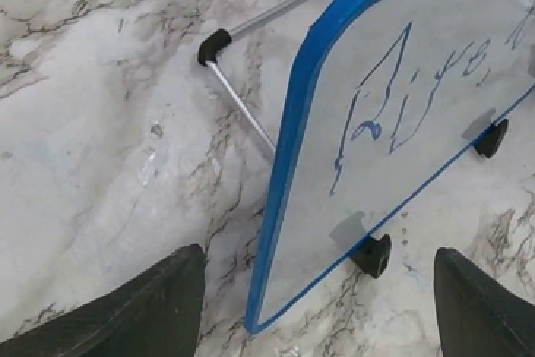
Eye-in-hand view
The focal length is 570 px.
Measured horizontally, which side edge of the photo is a shorter distance from the whiteboard at pixel [429, 50]: right or left? right
Would pulling the whiteboard at pixel [429, 50] to the right bring it closer to the centre of the photo? no
